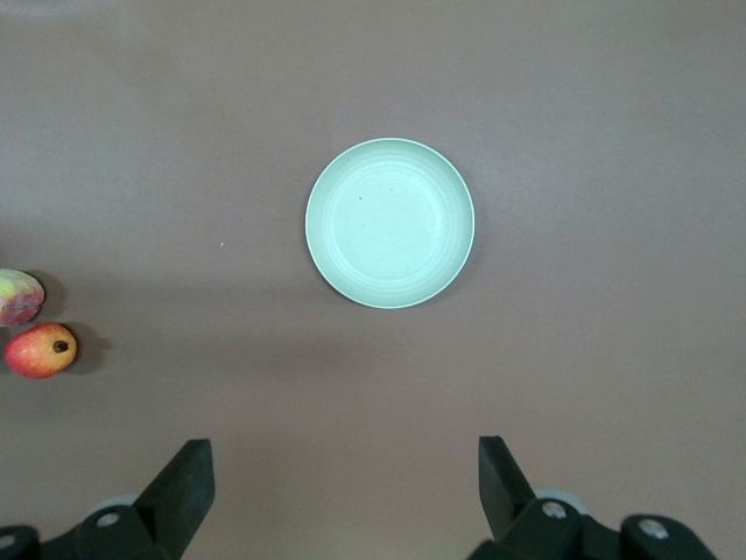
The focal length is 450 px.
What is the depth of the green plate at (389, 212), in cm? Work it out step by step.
True size ≈ 22.7 cm
Edge pixels: (389, 139), (389, 308)
Apparent size = 308 - 139 = 169 px
Distance from the camera = focal length * true size / apparent size = 450 * 22.7 / 169 = 60.4 cm
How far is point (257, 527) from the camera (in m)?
0.684
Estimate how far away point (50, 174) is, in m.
0.631
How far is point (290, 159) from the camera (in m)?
0.617
